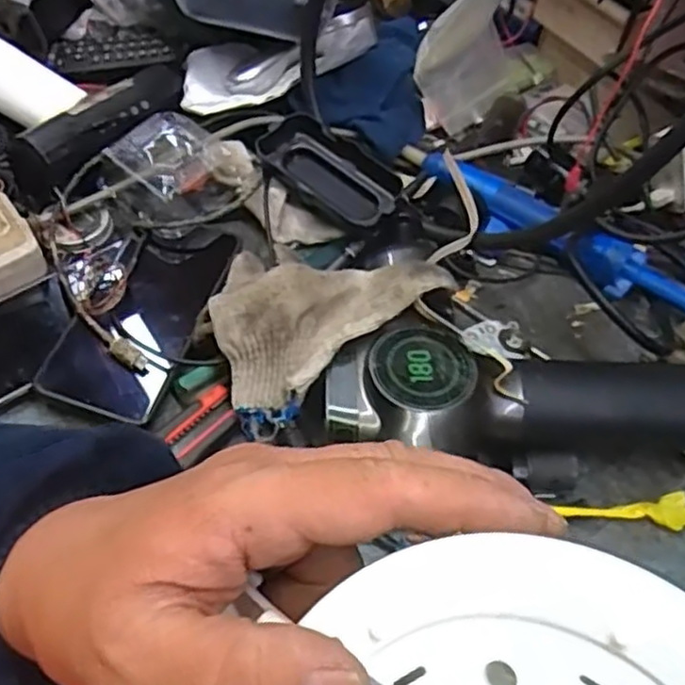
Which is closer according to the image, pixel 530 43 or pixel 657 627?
pixel 657 627

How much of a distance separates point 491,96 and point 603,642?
1.861ft

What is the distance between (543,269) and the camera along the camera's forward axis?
0.551 m

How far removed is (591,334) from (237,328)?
0.849 feet

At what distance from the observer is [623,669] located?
0.169 metres

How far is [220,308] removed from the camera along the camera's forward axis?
422 millimetres

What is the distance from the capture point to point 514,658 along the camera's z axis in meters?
0.178

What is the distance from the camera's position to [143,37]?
0.628 m

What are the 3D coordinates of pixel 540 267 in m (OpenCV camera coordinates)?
(0.148, -0.057, 0.551)

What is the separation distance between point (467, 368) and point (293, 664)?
0.823 feet

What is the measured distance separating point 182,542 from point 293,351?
233 millimetres

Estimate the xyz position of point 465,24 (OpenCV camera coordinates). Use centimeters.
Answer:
(10.7, -27.8, 63.2)

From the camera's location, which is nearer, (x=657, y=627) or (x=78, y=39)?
(x=657, y=627)

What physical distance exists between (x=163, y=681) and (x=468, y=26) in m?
0.603

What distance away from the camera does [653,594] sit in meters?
0.172

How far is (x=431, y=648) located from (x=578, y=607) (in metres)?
0.038

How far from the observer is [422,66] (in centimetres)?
61.6

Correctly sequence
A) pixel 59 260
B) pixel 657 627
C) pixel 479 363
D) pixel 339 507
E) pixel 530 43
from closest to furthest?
pixel 657 627, pixel 339 507, pixel 479 363, pixel 59 260, pixel 530 43

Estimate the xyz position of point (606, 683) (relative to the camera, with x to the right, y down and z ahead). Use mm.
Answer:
(60, 78, 170)

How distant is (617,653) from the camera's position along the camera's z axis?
16.9cm

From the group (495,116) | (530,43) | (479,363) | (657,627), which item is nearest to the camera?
(657,627)

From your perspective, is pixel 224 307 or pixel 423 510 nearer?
pixel 423 510

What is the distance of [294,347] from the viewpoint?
0.425 meters
